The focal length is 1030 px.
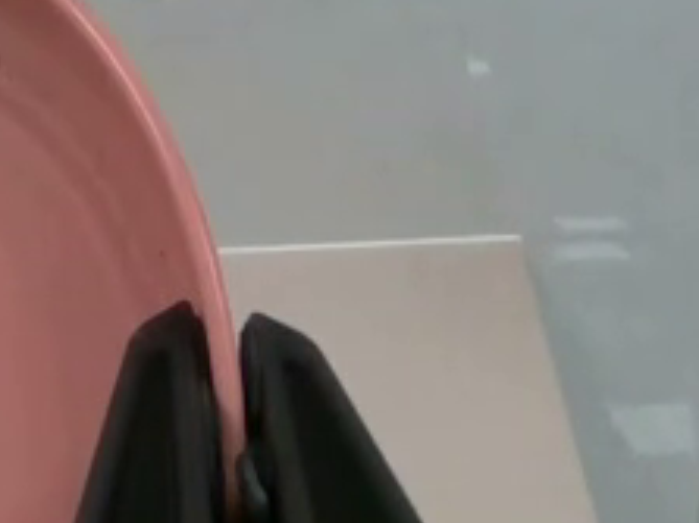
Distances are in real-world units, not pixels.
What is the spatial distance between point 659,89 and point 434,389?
0.858ft

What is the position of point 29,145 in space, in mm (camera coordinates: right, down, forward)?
(-44, -16, 138)

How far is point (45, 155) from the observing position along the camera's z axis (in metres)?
0.137

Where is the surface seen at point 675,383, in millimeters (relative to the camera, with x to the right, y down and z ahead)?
(254, 100, 871)

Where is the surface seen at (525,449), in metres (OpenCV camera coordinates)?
(0.093, 0.104, 0.581)

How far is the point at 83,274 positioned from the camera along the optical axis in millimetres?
133

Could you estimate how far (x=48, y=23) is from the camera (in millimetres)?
129

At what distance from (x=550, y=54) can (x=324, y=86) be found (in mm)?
149

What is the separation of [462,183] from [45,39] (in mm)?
658

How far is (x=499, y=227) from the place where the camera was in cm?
79.8

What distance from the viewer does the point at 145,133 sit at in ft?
0.388

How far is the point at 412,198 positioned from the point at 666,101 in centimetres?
17.8

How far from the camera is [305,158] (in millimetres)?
769

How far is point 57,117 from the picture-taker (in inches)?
5.33

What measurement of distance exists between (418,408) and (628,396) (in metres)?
0.318

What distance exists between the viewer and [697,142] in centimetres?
76.0

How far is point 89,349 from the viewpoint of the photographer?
5.21 inches

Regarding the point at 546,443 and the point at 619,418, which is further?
the point at 619,418

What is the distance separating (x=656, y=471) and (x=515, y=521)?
43.4 centimetres
